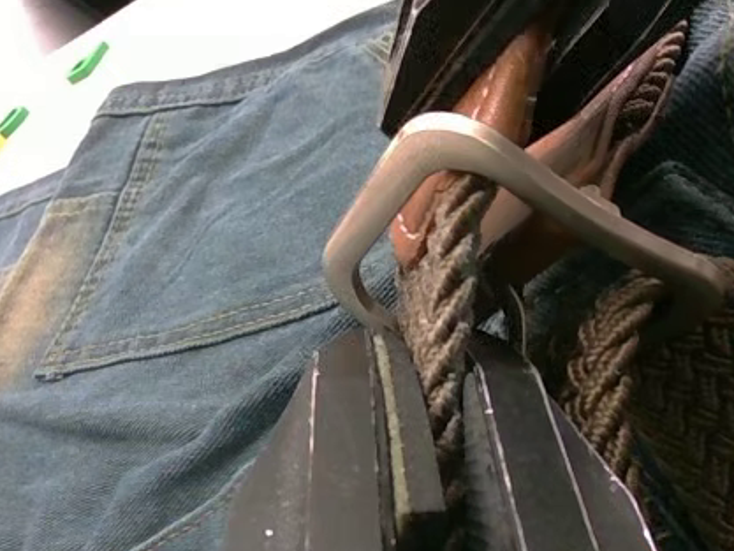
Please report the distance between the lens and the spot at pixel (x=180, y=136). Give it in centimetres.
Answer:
34.0
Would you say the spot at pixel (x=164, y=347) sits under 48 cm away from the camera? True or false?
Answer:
true
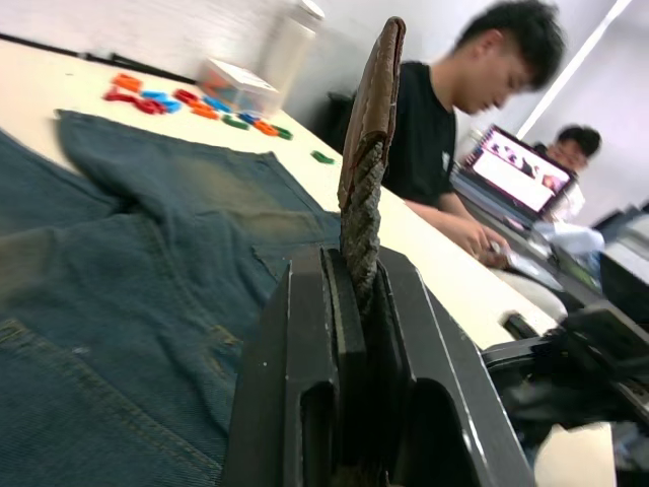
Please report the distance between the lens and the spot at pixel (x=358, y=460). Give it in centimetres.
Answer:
6.4
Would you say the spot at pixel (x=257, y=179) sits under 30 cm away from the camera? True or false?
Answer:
false
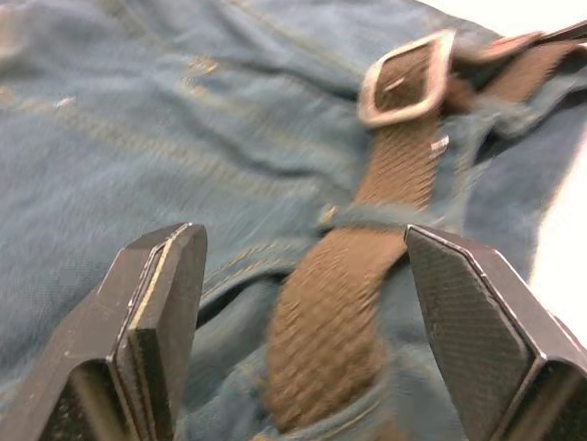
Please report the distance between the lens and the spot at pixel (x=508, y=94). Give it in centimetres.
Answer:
24.2
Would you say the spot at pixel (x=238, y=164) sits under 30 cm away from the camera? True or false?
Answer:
true
